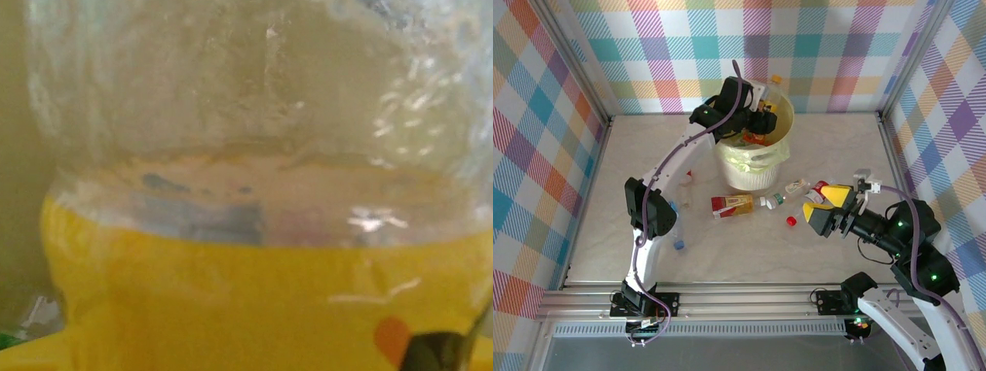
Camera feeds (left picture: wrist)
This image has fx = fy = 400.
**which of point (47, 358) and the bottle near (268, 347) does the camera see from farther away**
point (47, 358)

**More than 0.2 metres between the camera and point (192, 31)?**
no

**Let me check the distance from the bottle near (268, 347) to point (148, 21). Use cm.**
7.5 centimetres

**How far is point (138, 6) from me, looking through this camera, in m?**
0.085 metres

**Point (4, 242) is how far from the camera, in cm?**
19.1 centimetres

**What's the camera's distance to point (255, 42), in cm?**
8.6 centimetres

